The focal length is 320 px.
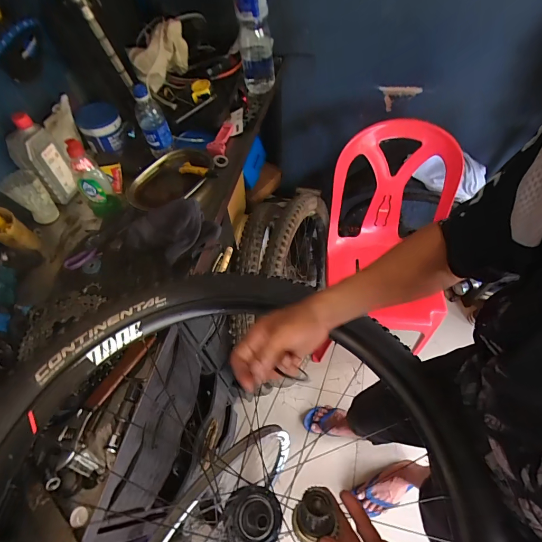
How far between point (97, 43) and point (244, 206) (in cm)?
62.1

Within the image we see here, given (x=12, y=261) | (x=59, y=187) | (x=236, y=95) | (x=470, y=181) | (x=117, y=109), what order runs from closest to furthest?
(x=12, y=261) < (x=59, y=187) < (x=117, y=109) < (x=236, y=95) < (x=470, y=181)

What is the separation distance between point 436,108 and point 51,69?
3.653ft

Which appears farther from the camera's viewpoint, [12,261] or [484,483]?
[12,261]

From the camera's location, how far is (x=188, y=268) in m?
0.634

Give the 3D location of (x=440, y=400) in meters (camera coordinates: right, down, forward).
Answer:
(0.277, 0.213, 0.510)

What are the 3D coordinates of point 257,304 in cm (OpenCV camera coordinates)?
(-2.4, 6.1, 57.0)

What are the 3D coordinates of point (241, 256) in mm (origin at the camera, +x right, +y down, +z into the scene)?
(-80, -36, 881)

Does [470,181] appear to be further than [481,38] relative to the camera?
Yes

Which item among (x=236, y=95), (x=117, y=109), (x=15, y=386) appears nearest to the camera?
(x=15, y=386)

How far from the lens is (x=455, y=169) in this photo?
1032 mm

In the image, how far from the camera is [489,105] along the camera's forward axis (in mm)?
1088

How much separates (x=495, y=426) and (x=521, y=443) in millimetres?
40

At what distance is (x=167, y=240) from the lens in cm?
62.4

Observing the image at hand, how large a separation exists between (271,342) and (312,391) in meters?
1.005

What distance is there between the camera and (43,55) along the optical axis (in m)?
0.710

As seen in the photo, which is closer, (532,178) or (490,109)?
(532,178)

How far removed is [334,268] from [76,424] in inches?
36.10

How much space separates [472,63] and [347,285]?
3.388ft

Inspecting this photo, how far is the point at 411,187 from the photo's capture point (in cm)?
114.7

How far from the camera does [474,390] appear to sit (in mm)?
489

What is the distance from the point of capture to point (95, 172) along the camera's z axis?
67.4 cm

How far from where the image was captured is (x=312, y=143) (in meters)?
1.331
